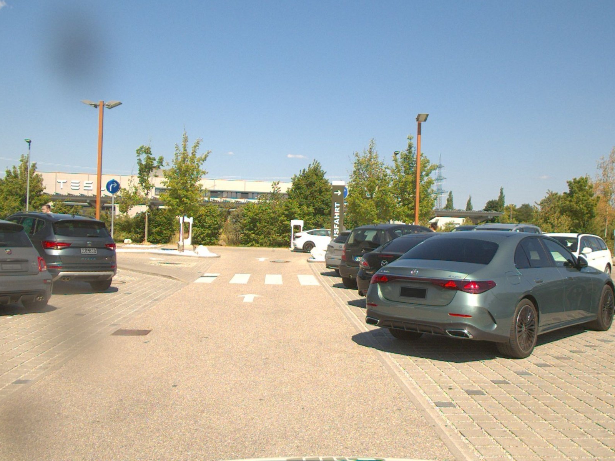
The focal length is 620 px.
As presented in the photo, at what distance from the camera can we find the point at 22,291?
31.7 feet

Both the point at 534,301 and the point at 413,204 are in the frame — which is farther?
the point at 413,204

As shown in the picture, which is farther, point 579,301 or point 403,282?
point 579,301

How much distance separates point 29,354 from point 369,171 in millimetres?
21245

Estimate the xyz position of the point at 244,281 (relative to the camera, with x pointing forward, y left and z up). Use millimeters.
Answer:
(17130, 1733, -1351)

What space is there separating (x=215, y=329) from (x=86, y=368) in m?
2.92

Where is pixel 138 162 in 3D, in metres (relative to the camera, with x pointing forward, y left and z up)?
(39.09, 10.70, 4.09)

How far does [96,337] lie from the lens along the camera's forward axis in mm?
8520

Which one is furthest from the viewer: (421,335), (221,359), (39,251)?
(39,251)

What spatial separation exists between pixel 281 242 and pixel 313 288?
2651cm

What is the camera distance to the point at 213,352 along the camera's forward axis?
759 cm

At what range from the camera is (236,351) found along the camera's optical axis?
7654 mm

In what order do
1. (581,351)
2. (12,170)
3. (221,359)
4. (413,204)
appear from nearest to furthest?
(221,359) < (581,351) < (413,204) < (12,170)

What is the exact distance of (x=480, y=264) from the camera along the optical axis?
740cm

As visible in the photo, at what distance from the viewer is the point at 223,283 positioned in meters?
16.7

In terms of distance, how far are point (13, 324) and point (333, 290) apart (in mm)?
7655

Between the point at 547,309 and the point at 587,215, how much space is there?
4247 cm

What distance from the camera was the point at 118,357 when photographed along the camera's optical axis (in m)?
7.20

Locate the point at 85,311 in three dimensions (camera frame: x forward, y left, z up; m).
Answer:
(10.77, 3.86, -1.34)

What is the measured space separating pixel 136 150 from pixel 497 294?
35062 millimetres

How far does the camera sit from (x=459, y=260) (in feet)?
24.3

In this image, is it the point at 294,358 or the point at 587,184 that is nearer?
the point at 294,358

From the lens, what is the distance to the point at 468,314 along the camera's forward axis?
23.7ft
